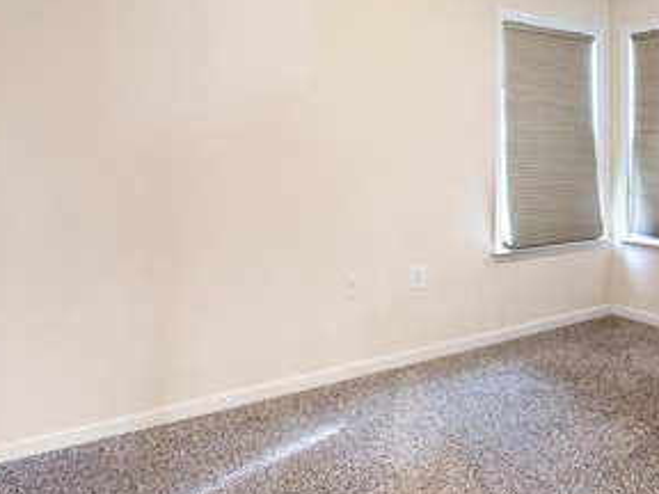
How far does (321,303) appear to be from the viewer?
3.31m

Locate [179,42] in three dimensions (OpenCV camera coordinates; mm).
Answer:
(-653, -952, 2852)

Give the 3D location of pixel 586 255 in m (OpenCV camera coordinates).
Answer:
(1.86, 0.07, 4.03)

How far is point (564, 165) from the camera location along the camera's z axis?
3.84m

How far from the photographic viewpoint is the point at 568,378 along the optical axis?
3.11 meters

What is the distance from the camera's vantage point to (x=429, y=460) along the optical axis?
247 centimetres

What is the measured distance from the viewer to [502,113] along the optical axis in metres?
3.60

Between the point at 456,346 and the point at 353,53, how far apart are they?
185 centimetres

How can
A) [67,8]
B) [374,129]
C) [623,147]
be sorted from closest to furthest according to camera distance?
[67,8] → [374,129] → [623,147]

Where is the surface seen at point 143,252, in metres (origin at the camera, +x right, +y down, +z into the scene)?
(-0.76, -0.01, 2.93)

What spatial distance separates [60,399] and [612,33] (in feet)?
12.8

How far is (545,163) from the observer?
12.4 feet

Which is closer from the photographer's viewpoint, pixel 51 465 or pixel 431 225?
pixel 51 465

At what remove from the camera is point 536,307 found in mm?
3897

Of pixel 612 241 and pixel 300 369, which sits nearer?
pixel 300 369

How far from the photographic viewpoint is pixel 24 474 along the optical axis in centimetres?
273

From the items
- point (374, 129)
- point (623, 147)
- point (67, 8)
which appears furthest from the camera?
point (623, 147)

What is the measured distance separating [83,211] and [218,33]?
97 centimetres

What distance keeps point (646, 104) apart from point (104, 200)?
334cm

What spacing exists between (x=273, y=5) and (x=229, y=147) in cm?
74

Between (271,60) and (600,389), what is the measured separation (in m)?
2.36

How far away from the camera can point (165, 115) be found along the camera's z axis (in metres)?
2.88

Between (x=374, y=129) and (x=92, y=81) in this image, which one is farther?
(x=374, y=129)
